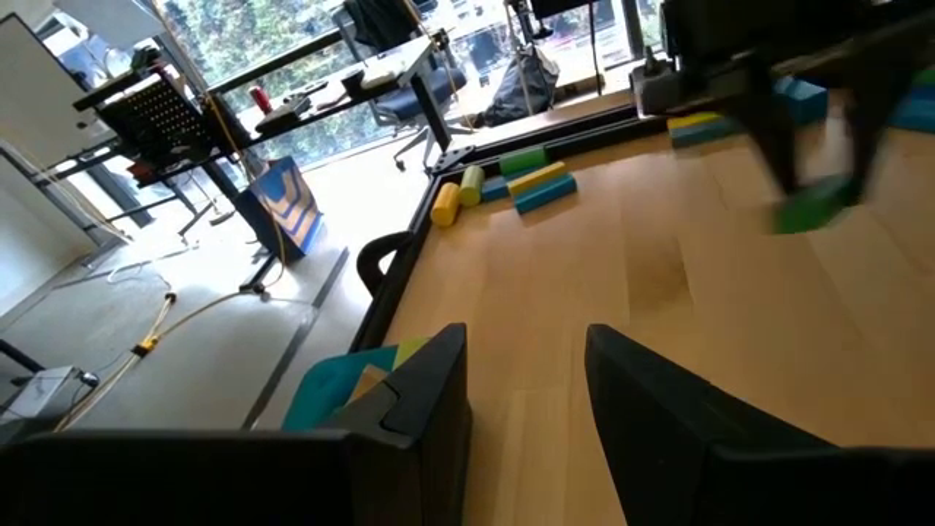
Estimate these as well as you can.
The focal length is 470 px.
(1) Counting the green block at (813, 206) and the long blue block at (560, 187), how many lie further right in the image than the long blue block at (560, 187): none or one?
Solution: One.
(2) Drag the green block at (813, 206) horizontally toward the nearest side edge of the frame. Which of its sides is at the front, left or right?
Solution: Right.
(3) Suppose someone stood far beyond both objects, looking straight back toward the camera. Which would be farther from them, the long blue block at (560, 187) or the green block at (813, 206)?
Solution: The green block.
